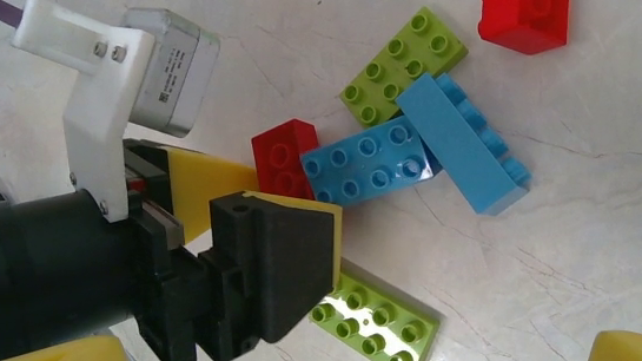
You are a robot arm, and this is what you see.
Q: To drag the green lego near 423,46 toward the centre of the photo, which way should it be pulled, left or right?
[1] right [2] left
A: [2]
Q: Would you disagree or agree that, from the camera's view, the small light blue lego near 491,178 is not on the gripper's left?
[1] disagree [2] agree
A: [2]
